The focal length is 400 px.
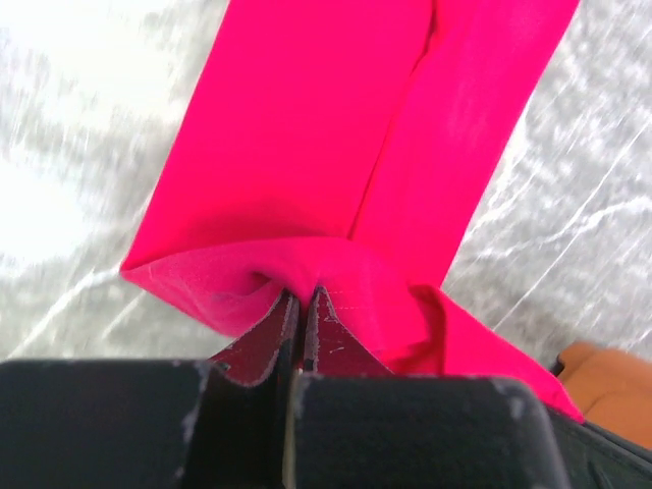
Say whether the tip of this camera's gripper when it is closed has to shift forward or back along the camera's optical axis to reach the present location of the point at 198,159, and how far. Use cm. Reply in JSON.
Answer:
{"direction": "forward", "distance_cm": 7.9}

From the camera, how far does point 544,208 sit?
0.363 m

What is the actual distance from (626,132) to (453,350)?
1.047ft

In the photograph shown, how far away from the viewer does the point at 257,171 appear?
244mm

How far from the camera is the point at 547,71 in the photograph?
31.9cm

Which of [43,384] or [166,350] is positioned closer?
[43,384]

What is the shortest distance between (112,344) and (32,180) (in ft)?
0.344

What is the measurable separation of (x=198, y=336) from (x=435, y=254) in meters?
0.187

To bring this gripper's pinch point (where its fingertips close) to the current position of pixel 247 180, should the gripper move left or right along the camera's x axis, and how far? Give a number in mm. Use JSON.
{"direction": "left", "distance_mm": 41}

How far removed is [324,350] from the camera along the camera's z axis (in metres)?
0.086

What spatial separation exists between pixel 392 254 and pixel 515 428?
0.884 ft

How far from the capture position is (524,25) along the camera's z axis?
0.289 meters

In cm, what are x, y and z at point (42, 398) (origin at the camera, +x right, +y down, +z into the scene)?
(-2.3, 1.2, 3.2)

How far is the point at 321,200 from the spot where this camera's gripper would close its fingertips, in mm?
126

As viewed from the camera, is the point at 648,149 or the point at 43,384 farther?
the point at 648,149

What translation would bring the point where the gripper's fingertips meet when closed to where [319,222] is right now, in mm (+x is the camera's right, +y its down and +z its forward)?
(2, -34, 120)

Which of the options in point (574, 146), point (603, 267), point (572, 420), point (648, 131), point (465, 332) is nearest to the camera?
point (572, 420)

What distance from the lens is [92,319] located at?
23.5 cm

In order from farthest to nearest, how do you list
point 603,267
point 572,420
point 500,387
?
point 603,267 > point 572,420 > point 500,387

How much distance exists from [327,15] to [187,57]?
0.086 meters

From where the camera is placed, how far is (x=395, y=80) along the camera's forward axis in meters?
0.262

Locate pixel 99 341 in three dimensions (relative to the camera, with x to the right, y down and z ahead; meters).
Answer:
(-0.137, 0.058, 0.241)

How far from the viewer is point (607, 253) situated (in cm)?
42.2

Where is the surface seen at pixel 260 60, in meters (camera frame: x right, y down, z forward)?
(-0.037, -0.107, 0.227)

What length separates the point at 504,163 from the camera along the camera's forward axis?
0.329m

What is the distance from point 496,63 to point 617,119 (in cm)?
17.0
